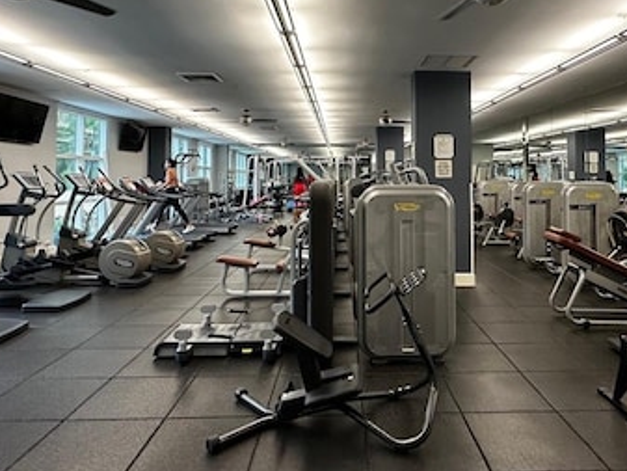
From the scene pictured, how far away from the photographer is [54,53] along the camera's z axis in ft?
19.6

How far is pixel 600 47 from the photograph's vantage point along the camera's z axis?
4.91 meters

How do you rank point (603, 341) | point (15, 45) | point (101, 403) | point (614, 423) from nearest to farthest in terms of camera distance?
point (614, 423)
point (101, 403)
point (603, 341)
point (15, 45)

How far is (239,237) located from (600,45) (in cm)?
846

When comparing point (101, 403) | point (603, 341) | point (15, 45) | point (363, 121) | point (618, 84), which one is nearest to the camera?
point (101, 403)

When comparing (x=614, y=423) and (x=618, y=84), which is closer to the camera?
(x=614, y=423)

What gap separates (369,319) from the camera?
371 centimetres

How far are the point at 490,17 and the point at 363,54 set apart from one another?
72.4 inches

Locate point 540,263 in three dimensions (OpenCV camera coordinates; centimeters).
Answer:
(357, 39, 752)

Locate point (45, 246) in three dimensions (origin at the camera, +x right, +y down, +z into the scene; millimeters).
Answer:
(-4187, 71, 8313)

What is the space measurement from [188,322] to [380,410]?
8.03 feet

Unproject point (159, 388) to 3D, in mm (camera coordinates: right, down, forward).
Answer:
(-966, 932, 3456)

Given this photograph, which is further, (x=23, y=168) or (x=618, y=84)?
(x=23, y=168)

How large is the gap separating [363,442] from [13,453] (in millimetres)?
1720

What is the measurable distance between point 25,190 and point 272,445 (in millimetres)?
4871

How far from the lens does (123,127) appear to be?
1235 cm

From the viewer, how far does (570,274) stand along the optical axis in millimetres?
6613

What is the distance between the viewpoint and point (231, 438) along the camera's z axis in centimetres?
271

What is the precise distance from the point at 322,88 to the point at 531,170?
5.55 metres

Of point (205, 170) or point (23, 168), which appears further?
point (205, 170)

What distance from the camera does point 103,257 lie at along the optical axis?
6538 millimetres

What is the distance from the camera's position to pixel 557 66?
19.5 feet

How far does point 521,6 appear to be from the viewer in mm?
3897
